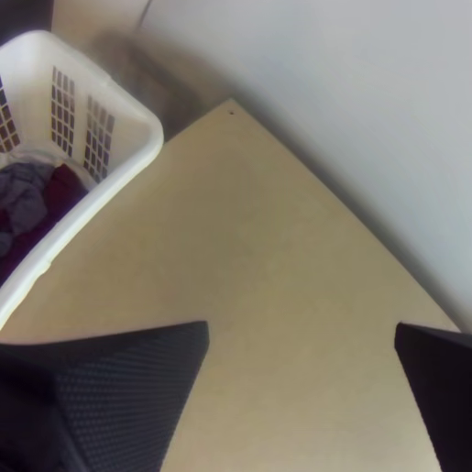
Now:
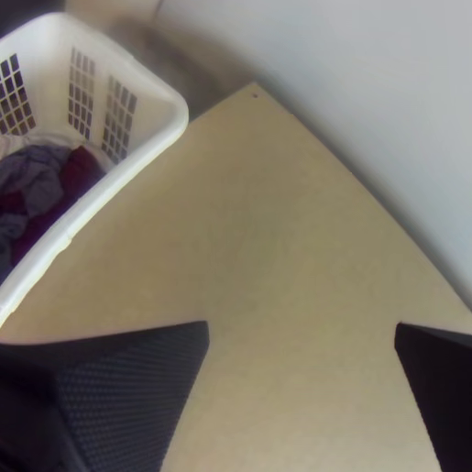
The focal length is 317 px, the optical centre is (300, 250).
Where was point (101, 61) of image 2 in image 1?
[80, 81]
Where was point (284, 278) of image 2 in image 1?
[258, 297]
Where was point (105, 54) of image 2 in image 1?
[84, 74]
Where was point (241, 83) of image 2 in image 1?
[218, 100]
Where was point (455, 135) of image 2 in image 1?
[434, 148]
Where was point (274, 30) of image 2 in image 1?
[252, 45]
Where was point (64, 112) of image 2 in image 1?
[47, 129]
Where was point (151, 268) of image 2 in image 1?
[127, 291]
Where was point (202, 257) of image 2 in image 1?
[176, 279]
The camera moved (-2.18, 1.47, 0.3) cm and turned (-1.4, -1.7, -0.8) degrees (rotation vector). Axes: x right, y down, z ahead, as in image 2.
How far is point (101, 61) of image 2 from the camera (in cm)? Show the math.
In image 1: (80, 81)
Lens distortion: too large to triangulate
Depth by eye ≈ 35.2 cm
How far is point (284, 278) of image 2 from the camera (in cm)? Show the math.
In image 1: (258, 297)
Lens distortion: small
Corrected for the turn = (258, 297) rotated by (1.4, 1.7, 0.8) degrees = (267, 288)
Disparity in x = 267 - 284 = -17 px
Pixels from centre = 267 - 300 = -33 px
Depth = (focal length * move right - pixels from centre * move ahead) / disparity = (317 * (-2.18) - (-33) * 0.3) / (-17) = (-691.06 - (-9.9)) / (-17) = -681.16 / (-17) = 40.1 cm
